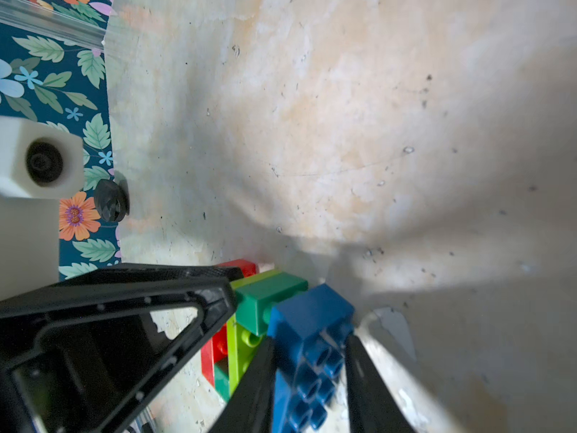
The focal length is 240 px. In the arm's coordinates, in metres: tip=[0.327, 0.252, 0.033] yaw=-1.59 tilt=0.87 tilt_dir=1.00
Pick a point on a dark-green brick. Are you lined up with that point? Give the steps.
Dark-green brick: at (269, 296)
Going straight down, the gripper lands at: (306, 349)
Offset right in the image: about -0.024 m
Offset up in the image: about 0.014 m
Image right, in the arm's axes = (cos(yaw), sin(yaw)) = (cos(-1.59), sin(-1.59)) = (-0.019, -1.000)
Image up, in the arm's axes = (-sin(yaw), cos(yaw)) = (1.000, -0.019)
Move = offset right * image right + offset up * image up = -0.024 * (-0.019, -1.000) + 0.014 * (1.000, -0.019) = (0.014, 0.024) m
Goal = tip + move = (0.327, 0.252) + (0.014, 0.024) = (0.341, 0.276) m
Length of the move = sqrt(0.014^2 + 0.024^2) = 0.028 m
Lined up (within 0.02 m)? 0.028 >= 0.02, so no
